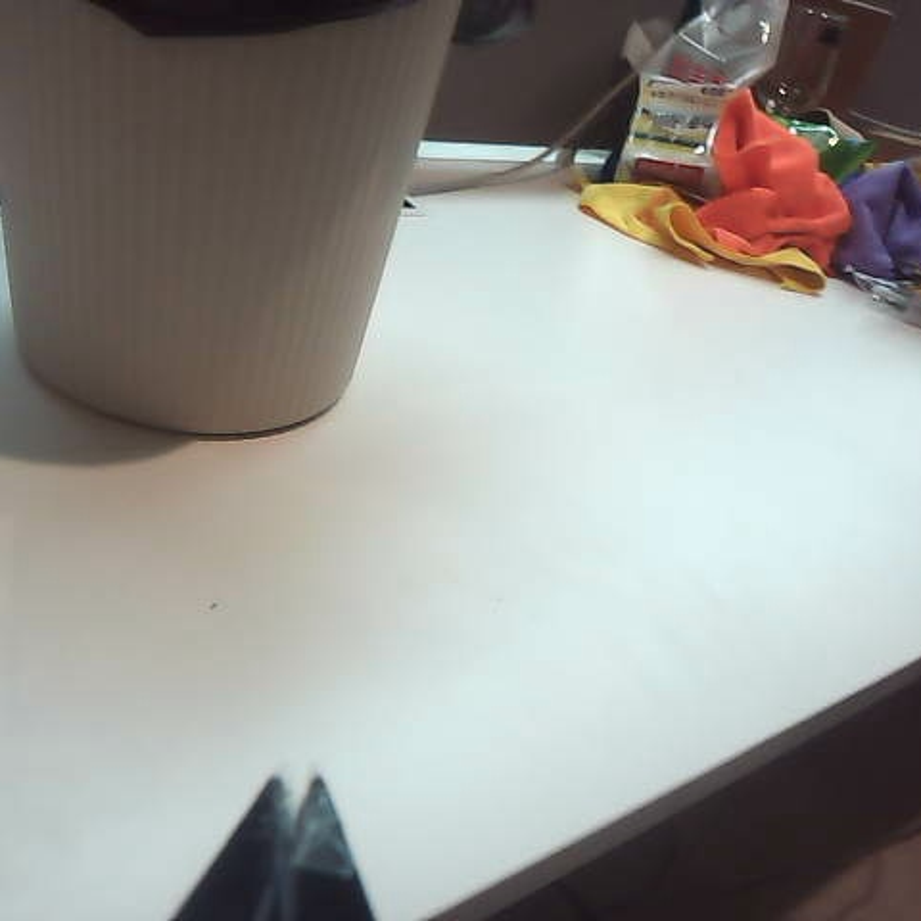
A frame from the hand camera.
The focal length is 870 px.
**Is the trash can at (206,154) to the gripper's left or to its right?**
left

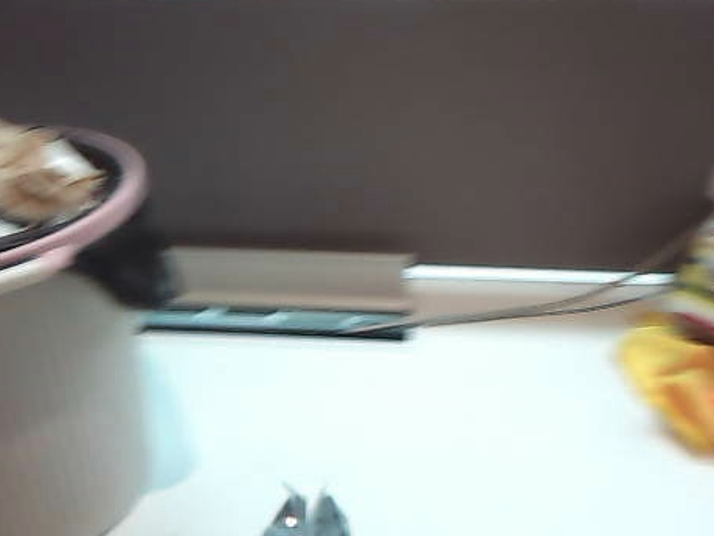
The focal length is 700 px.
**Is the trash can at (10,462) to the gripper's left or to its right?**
left

